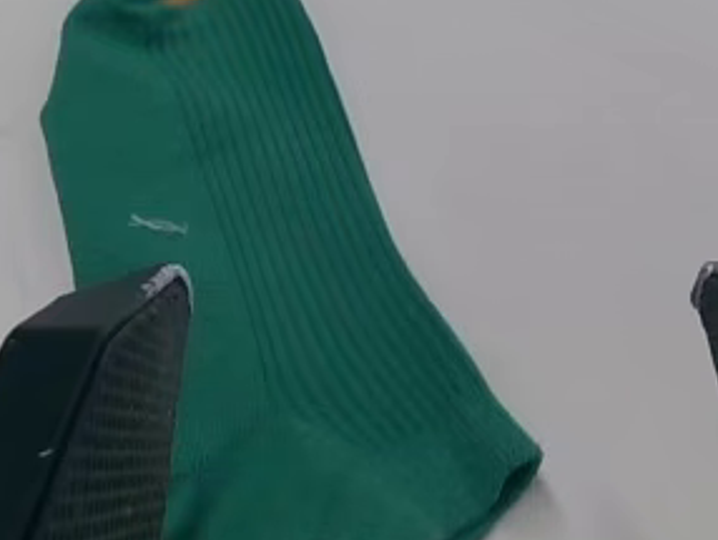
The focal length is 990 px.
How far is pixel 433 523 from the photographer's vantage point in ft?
0.648

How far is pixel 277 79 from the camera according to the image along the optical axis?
266mm

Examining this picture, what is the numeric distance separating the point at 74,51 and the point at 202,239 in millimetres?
74

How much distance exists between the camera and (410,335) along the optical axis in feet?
0.740

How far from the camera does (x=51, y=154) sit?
0.826 feet

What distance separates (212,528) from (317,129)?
0.356 feet

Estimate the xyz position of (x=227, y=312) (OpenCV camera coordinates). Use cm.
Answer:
(-3.0, 0.9, 22.5)

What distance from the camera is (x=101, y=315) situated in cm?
8.4

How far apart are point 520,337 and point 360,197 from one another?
0.053 metres

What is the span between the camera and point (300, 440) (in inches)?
8.16

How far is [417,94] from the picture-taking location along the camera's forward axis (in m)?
0.273

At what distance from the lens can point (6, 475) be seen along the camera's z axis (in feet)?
0.216

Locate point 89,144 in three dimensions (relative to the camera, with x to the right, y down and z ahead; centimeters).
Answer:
(-7.0, -3.2, 25.2)

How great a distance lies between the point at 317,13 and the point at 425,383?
126 mm

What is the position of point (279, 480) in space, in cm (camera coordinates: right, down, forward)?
(-1.6, 4.2, 20.1)

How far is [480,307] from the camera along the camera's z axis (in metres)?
0.236
